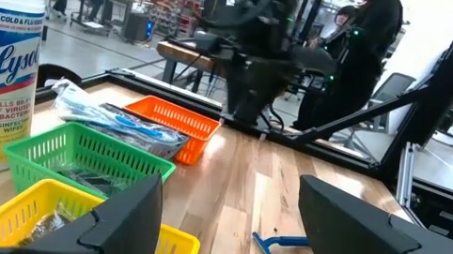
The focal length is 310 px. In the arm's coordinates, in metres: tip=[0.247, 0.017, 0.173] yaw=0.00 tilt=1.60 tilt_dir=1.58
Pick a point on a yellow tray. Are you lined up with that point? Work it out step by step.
Yellow tray: at (4, 227)
Spot straight below the gripper: below the picture
Error right in the picture ≈ -0.132 m
Error up in the picture ≈ 0.106 m
Picture right, in the arm's axes = (cos(yaw), sin(yaw)) = (cos(0.00), sin(0.00)) = (1.000, 0.000)
Picture up, in the arm's axes = (-sin(yaw), cos(yaw)) = (0.000, 1.000)
Move = error right · picture right + error up · picture up = -0.132 · (1.000, 0.000) + 0.106 · (0.000, 1.000) = (-0.132, 0.106) m
Goal = tip + move = (0.247, 0.017) + (-0.132, 0.106) = (0.115, 0.123) m
Length of the move = √((-0.132)² + 0.106²) = 0.169 m
Lined up (within 0.02 m)? 0.169 ≥ 0.02, so no
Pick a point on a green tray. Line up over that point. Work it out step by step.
Green tray: at (73, 143)
Spot straight below the gripper: below the picture
Error right in the picture ≈ -0.151 m
Error up in the picture ≈ 0.283 m
Picture right, in the arm's axes = (cos(yaw), sin(yaw)) = (cos(0.00), sin(0.00)) = (1.000, 0.000)
Picture up, in the arm's axes = (-sin(yaw), cos(yaw)) = (0.000, 1.000)
Move = error right · picture right + error up · picture up = -0.151 · (1.000, 0.000) + 0.283 · (0.000, 1.000) = (-0.151, 0.283) m
Goal = tip + move = (0.247, 0.017) + (-0.151, 0.283) = (0.096, 0.300) m
Length of the move = √((-0.151)² + 0.283²) = 0.321 m
Lined up before moving (within 0.02 m)? 0.321 ≥ 0.02, so no
